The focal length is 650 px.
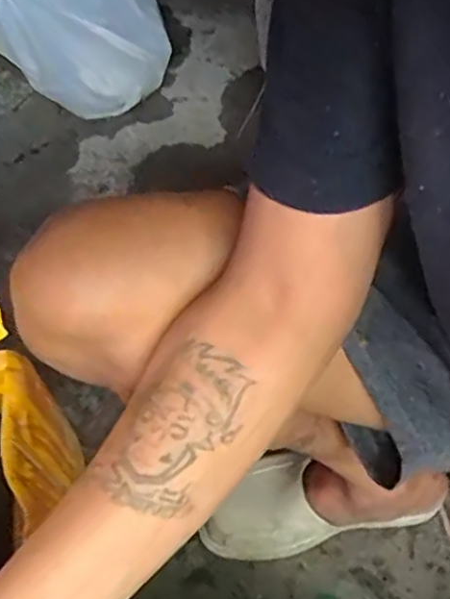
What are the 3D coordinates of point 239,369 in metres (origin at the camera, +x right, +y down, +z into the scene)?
(0.008, 0.038, 0.347)

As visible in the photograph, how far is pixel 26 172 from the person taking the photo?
44.33 inches

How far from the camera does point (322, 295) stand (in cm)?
34.3

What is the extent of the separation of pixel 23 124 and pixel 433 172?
1.033 meters

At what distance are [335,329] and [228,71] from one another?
37.69 inches

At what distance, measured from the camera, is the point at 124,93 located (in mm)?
1156

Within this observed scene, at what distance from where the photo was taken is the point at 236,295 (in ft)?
1.141

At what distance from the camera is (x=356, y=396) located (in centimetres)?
46.0

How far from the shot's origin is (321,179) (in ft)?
1.004

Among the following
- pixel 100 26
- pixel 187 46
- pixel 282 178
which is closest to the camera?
pixel 282 178

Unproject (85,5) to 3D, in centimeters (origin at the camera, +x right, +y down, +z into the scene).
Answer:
(-24.5, -51.7, 114.6)

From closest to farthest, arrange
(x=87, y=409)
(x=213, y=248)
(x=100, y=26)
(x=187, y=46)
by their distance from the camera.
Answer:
1. (x=213, y=248)
2. (x=87, y=409)
3. (x=100, y=26)
4. (x=187, y=46)

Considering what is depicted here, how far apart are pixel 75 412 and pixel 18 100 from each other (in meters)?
0.667

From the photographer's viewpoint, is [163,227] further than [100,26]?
No

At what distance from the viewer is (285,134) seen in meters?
0.309

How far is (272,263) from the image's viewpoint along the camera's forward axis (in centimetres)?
33.6

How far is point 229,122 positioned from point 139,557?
0.921 m

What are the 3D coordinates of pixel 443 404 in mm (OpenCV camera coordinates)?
(156, 75, 452)

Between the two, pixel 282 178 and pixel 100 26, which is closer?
pixel 282 178

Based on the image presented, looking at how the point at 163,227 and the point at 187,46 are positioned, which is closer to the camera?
the point at 163,227

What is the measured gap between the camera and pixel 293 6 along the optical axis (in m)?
0.288

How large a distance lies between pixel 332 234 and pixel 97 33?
97.4 cm

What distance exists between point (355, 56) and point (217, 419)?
0.191 metres
